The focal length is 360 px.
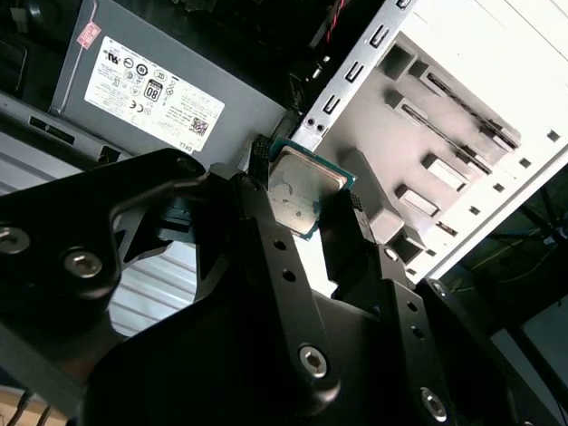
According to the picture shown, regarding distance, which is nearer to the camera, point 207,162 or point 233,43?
point 207,162

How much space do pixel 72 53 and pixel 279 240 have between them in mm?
198

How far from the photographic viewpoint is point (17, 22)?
1.034ft

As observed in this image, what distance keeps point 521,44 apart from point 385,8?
26.6 centimetres

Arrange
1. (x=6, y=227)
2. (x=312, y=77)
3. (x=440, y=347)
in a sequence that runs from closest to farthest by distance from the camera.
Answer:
(x=6, y=227)
(x=440, y=347)
(x=312, y=77)

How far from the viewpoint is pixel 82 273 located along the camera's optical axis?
63 millimetres

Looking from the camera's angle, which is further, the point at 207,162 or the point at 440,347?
the point at 207,162

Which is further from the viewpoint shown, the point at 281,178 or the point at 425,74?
the point at 425,74

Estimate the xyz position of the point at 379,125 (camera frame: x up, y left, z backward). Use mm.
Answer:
(96, -105, -394)

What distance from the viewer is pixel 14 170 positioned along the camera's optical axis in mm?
413

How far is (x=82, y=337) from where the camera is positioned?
0.202 feet

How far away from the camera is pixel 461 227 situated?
1.573 ft

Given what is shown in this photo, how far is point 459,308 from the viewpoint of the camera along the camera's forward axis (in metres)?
0.11

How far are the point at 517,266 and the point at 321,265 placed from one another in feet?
4.92

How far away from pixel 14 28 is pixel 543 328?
1.62m

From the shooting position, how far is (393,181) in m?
0.43

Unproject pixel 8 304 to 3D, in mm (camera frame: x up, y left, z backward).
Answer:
(-15, 45, -57)

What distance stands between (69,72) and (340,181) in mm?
181

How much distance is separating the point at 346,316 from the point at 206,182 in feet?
0.19

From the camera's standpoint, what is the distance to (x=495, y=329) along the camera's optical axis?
5.756 ft

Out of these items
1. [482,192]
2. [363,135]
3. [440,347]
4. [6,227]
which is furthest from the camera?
[482,192]

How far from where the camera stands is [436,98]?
379mm

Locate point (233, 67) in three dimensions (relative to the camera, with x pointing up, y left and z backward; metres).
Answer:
(0.097, 0.034, -0.236)
